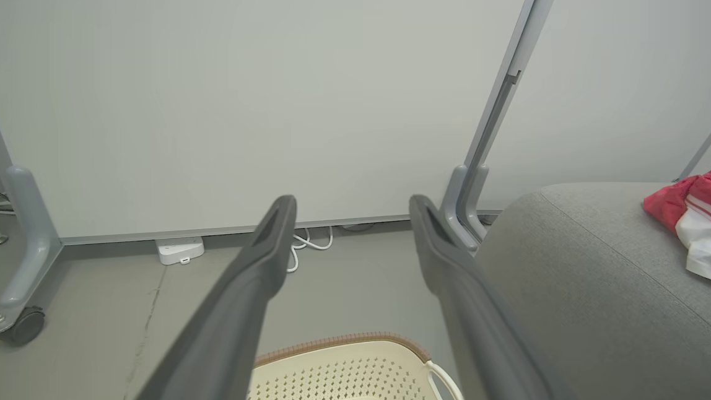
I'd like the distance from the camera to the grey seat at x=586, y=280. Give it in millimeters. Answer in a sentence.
Along the camera's viewing axis, the grey seat at x=586, y=280 is 430 millimeters out.

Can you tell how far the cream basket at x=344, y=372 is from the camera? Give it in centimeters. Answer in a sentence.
The distance between the lens and the cream basket at x=344, y=372 is 47.4 centimeters.

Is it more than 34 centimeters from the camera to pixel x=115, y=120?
Yes

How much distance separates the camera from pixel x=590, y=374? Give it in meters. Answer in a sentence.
Along the camera's viewing axis, pixel x=590, y=374 is 0.419 meters out.

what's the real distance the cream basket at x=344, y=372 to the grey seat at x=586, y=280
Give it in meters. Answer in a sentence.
The distance of the cream basket at x=344, y=372 from the grey seat at x=586, y=280 is about 0.386 meters.

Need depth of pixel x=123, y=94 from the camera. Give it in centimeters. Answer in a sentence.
In this image, the depth of pixel x=123, y=94 is roughly 50.0 centimeters.

